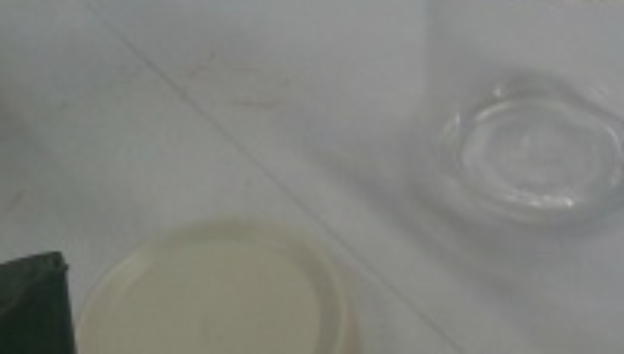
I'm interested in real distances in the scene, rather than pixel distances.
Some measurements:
Measure how far point column 69, row 10 and point column 190, row 296 are from each other. 21.4 centimetres.
Judging from the image, how far is point column 29, row 1 from point column 585, row 194? 29.2 centimetres.
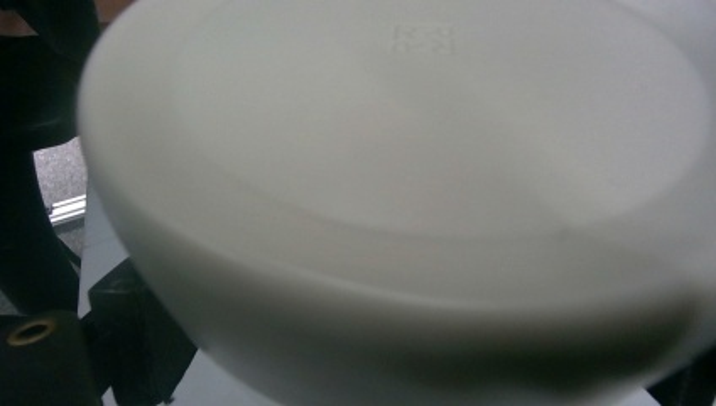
Measure how far point column 98, row 327 and point column 95, row 237 are from each other. 21.0 centimetres.
Judging from the image, how far is point column 103, row 340 from point column 119, row 252? 19.2 centimetres.
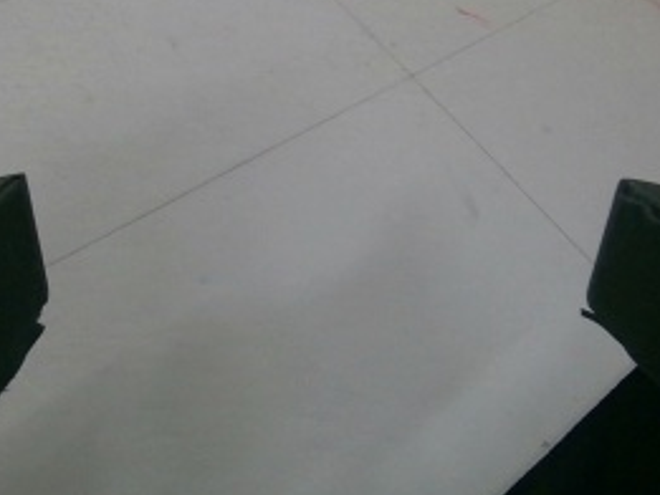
Measure how far point column 592, row 362 and point column 572, row 231 are from each other. 3.9 centimetres.
Judging from the image, how far is point column 486, row 104 from point column 256, row 248? 9.3 centimetres.
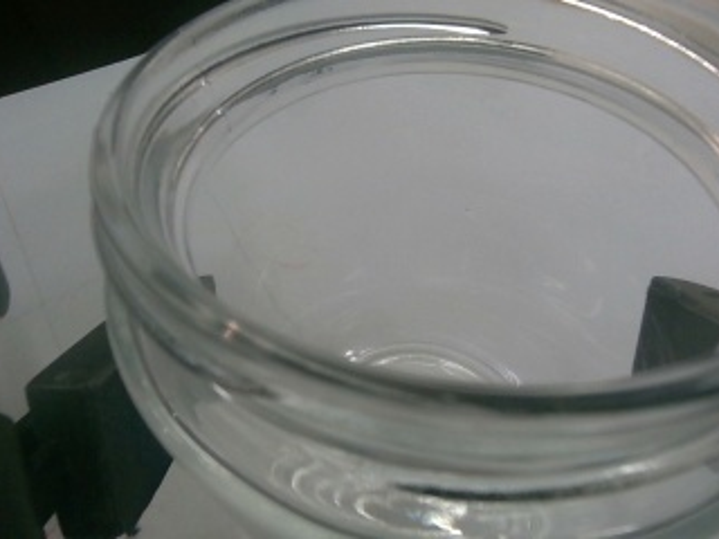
Measure how far point column 10, row 147 and point column 70, row 160 are from each other. 5.3 centimetres.
Judging from the image, how far is point column 90, row 324 from point column 77, row 423? 20.1 centimetres.
